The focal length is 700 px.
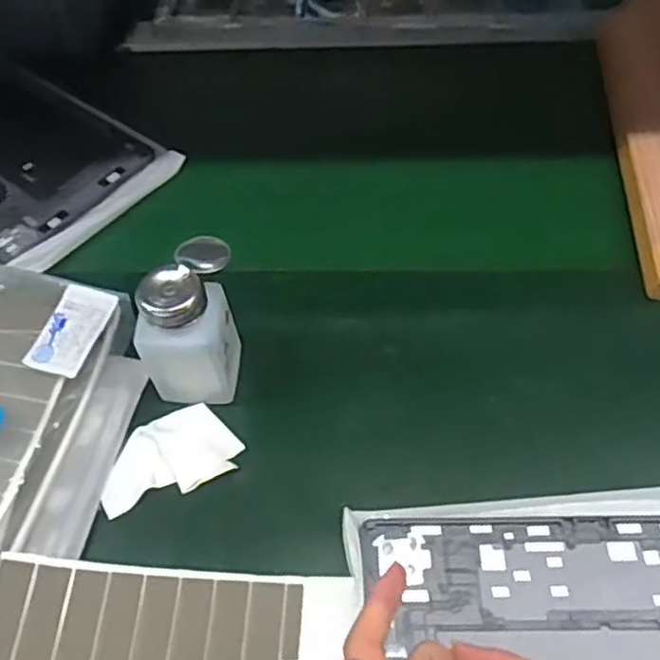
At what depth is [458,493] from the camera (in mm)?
463

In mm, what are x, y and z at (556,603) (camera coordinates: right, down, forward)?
(134, 162, 415)

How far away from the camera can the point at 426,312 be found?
507mm

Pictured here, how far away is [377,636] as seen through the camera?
0.976ft

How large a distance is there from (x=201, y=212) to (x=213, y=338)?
22.4 centimetres

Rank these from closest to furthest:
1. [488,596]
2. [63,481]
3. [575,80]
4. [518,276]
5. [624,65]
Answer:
[488,596], [63,481], [518,276], [624,65], [575,80]

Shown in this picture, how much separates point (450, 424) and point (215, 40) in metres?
0.479

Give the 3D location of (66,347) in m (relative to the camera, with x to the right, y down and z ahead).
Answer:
(-0.181, 0.012, 0.482)

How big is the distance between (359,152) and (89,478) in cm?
46.9

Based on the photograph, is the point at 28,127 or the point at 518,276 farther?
the point at 28,127

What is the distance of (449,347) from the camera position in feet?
1.630

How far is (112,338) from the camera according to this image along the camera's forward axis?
50.4 cm

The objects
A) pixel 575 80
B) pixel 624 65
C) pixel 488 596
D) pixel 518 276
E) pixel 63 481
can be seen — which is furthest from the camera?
pixel 575 80

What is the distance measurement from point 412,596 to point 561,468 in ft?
0.442

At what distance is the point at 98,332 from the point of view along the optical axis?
0.490 metres

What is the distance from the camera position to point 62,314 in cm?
49.8

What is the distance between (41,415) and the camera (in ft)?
1.537

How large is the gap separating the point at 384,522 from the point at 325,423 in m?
0.082

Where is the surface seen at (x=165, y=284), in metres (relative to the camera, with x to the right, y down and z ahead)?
(-0.099, -0.028, 0.421)

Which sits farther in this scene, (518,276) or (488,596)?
(518,276)

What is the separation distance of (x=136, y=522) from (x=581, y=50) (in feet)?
1.959

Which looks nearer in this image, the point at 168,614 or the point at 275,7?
the point at 168,614

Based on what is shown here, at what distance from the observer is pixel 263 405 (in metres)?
0.494
